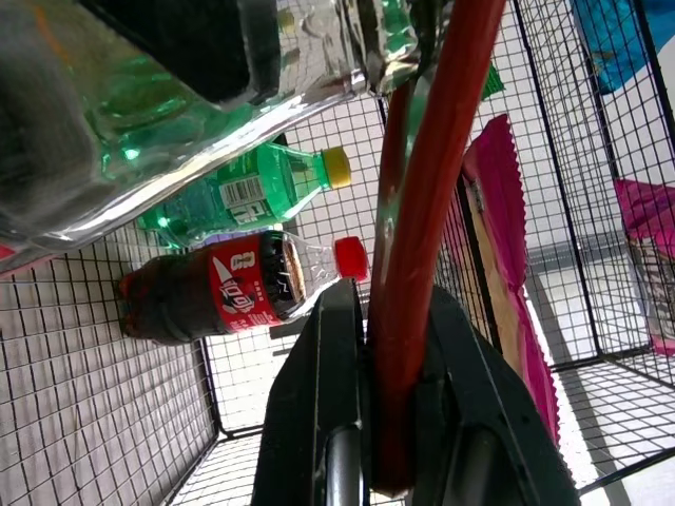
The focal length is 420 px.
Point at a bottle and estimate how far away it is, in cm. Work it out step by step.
Pixel: (264, 278)
Edges: (129, 312), (365, 255)
Size in the image = sqrt((365 - 129)**2 + (312 - 255)**2) = 243 px
True size ~ 14.8 cm
Distance from the camera = focal length * true size / size in the image = 420 * 14.8 / 243 = 25.6 cm
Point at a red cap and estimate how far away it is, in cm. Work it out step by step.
Pixel: (350, 252)
Edges: (346, 237), (355, 278)
Size in the image = sqrt((355 - 346)**2 + (278 - 237)**2) = 42 px
True size ~ 2.5 cm
Distance from the camera = focal length * true size / size in the image = 420 * 2.5 / 42 = 25.0 cm
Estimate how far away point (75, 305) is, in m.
0.217
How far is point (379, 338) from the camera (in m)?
0.066
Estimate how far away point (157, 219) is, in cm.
28.9
